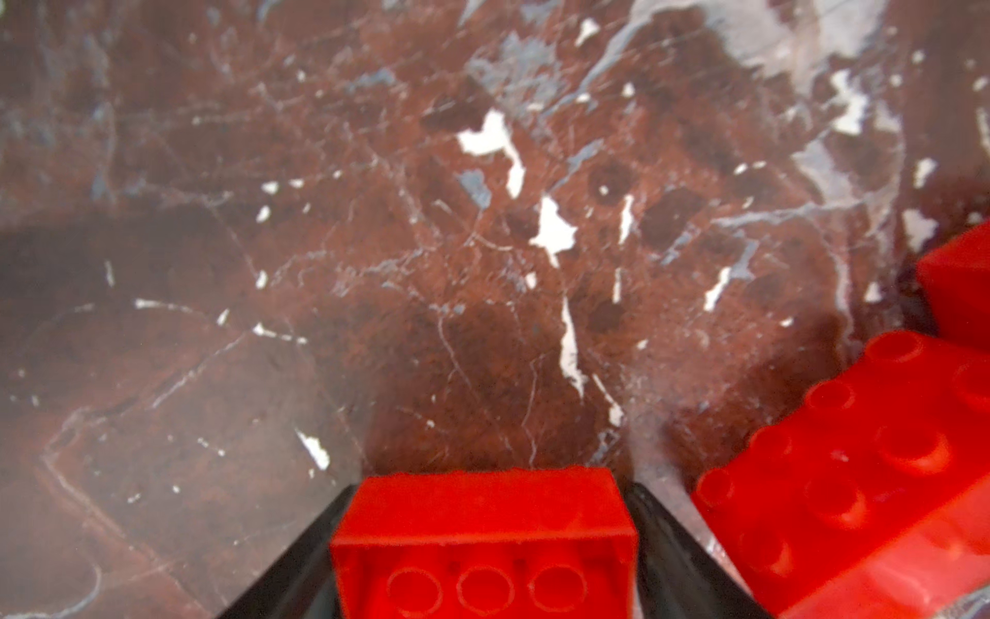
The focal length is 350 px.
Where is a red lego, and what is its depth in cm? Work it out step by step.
Location: (472, 530)
Edge pixels: (330, 543), (637, 543)
Size in the image = 637 - 330 = 307 px
Real size: about 6.4 cm
Depth = focal length * real size / size in the image = 350 * 6.4 / 307 = 7.3 cm
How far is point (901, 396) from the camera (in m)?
0.072
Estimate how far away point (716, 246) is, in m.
0.080
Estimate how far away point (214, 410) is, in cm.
9.3
